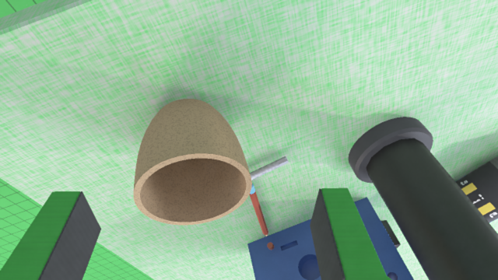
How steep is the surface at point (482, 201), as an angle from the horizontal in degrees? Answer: 62
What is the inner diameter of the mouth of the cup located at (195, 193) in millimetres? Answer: 75
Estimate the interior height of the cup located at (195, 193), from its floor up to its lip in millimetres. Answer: 68
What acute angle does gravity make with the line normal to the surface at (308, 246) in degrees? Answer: 90
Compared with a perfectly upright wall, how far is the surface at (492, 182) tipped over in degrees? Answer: 6
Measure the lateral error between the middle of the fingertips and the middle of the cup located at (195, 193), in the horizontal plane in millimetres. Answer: 91
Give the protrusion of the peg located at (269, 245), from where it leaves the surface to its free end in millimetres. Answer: 6
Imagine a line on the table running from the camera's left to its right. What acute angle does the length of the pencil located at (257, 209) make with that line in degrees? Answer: 79
